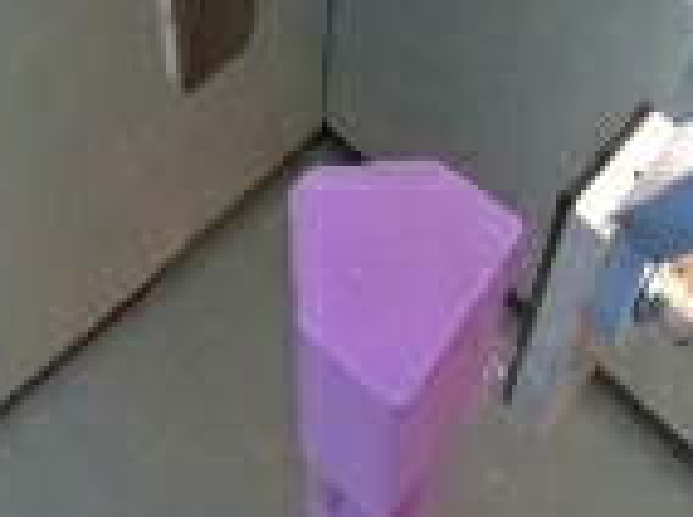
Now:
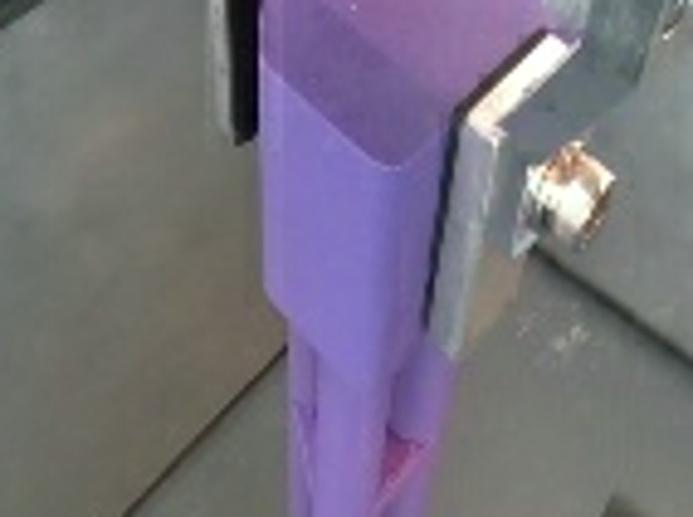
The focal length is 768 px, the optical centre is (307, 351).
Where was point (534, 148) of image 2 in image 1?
moved
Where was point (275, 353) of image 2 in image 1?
[41, 372]
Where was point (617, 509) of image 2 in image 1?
out of view
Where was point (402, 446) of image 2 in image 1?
moved
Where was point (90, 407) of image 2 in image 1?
out of view
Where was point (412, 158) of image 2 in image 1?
moved
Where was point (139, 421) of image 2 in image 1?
out of view
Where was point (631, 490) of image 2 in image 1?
out of view
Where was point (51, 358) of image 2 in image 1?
out of view
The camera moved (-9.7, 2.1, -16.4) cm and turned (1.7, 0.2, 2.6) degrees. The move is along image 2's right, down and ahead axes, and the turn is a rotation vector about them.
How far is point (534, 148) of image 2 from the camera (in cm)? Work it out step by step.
Match in image 1: it moved, so can't triangulate
Depth ≈ 12.7 cm
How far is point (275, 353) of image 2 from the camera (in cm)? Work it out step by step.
Match in image 1: (41, 372)
Lens distortion: small
Corrected for the turn = (41, 372) rotated by (-1.7, -0.2, -2.6) degrees = (39, 407)
Shift in x = 39 - 275 = -236 px
Pixels from centre = 39 - 307 = -268 px
Depth = (focal length * move right - pixels from centre * move ahead) / shift = (768 * (-9.7) - (-268) * (-16.4)) / (-236) = (-7449.6 - 4395.2) / (-236) = -11844.8 / (-236) = 50.2 cm
